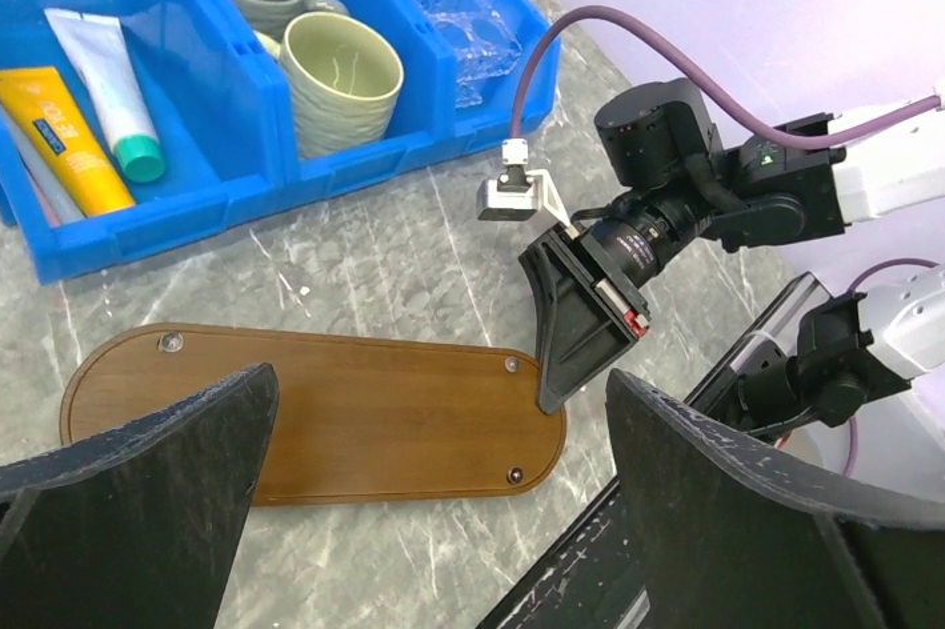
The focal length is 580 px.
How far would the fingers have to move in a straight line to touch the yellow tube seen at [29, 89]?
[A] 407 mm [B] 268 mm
[A]
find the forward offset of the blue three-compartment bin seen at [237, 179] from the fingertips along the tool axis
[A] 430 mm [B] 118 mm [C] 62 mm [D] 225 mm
[D]
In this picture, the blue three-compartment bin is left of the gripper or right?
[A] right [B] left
[B]
